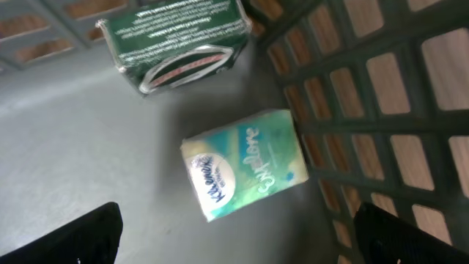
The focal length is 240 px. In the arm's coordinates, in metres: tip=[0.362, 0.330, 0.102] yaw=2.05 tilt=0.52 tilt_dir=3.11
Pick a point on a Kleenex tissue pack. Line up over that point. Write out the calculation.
Kleenex tissue pack: at (245, 160)
Going straight down, the gripper lands at: (211, 186)
Gap right in the picture ~ 0.020 m
Gap up in the picture ~ 0.017 m
Picture right, in the arm's axes = (cos(yaw), sin(yaw)) = (cos(2.05), sin(2.05)) = (-0.461, 0.887)
Picture up, in the arm's axes = (-sin(yaw), cos(yaw)) = (-0.887, -0.461)
Move = gap right * picture right + gap up * picture up = 0.020 * (-0.461, 0.887) + 0.017 * (-0.887, -0.461) = (-0.024, 0.010) m
Target = tip + move = (0.362, 0.330) + (-0.024, 0.010) = (0.338, 0.340) m
Length of the move = sqrt((-0.024)**2 + 0.010**2) = 0.026 m
Lined up already (within 0.02 m)? 0.026 >= 0.02, so no
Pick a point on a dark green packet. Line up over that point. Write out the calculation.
Dark green packet: at (176, 41)
Going straight down, the gripper lands at: (211, 186)
Gap right in the picture ~ -0.023 m
Gap up in the picture ~ 0.074 m
Picture right, in the arm's axes = (cos(yaw), sin(yaw)) = (cos(2.05), sin(2.05)) = (-0.461, 0.887)
Picture up, in the arm's axes = (-sin(yaw), cos(yaw)) = (-0.887, -0.461)
Move = gap right * picture right + gap up * picture up = -0.023 * (-0.461, 0.887) + 0.074 * (-0.887, -0.461) = (-0.055, -0.055) m
Target = tip + move = (0.362, 0.330) + (-0.055, -0.055) = (0.307, 0.275) m
Length of the move = sqrt((-0.055)**2 + (-0.055)**2) = 0.078 m
Lined up already (within 0.02 m)? 0.078 >= 0.02, so no
